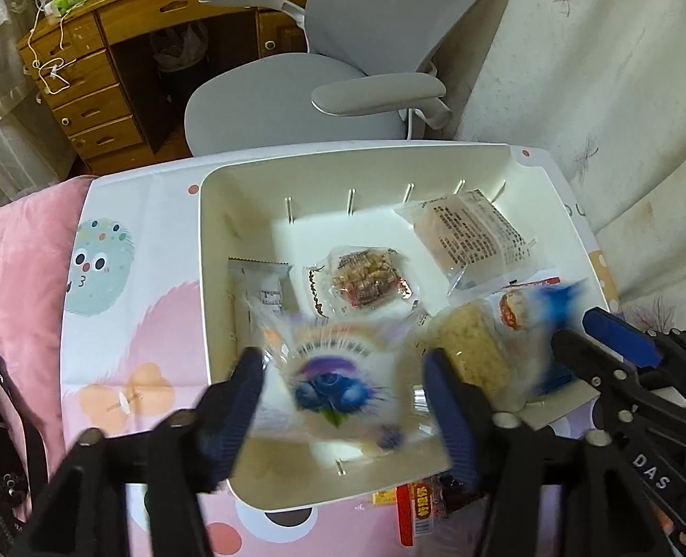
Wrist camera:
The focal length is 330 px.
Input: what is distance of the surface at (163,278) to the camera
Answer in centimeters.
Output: 29.0 centimeters
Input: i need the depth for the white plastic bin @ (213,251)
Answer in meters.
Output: 0.234 meters
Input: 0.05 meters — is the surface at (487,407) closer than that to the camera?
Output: nope
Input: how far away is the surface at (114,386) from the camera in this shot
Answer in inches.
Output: 9.6 inches
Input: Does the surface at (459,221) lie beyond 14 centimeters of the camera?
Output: yep
